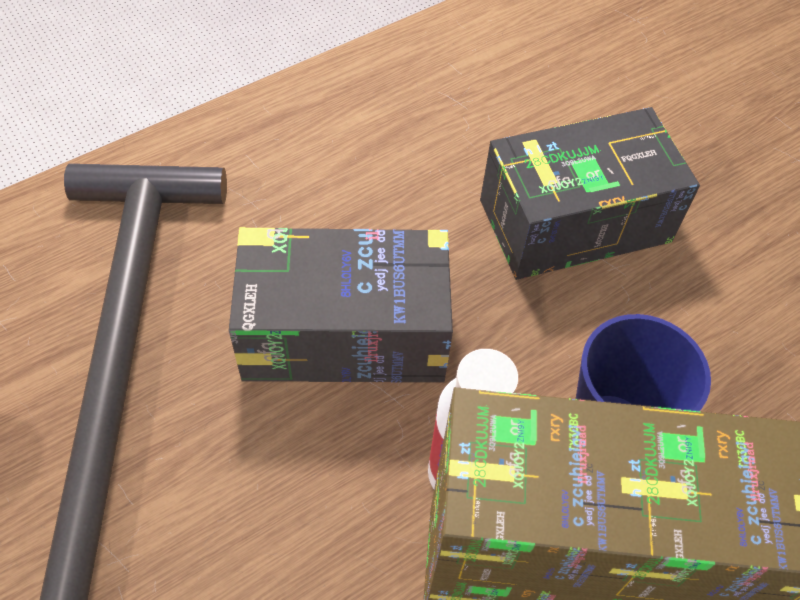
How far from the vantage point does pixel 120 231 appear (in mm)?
609

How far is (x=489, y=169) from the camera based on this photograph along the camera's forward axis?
623 mm

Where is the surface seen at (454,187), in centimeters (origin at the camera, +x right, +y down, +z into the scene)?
(4.1, -8.4, 66.8)

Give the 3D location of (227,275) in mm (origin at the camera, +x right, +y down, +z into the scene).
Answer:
(-120, -17, 618)

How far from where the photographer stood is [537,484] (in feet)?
1.220

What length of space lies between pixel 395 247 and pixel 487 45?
27.9cm

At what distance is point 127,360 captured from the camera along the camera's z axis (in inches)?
22.04

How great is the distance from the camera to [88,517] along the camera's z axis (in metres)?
0.501

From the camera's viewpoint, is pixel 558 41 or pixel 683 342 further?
pixel 558 41

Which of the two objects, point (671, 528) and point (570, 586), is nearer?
point (671, 528)

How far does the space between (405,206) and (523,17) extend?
0.769 feet

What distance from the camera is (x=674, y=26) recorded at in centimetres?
77.2

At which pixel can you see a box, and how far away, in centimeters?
[585, 191], 58.4 centimeters

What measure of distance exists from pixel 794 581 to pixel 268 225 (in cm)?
41.4

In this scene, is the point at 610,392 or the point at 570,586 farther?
the point at 610,392

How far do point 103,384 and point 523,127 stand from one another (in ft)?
1.220

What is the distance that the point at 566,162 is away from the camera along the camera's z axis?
597 mm

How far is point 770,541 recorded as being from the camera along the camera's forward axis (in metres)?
0.362
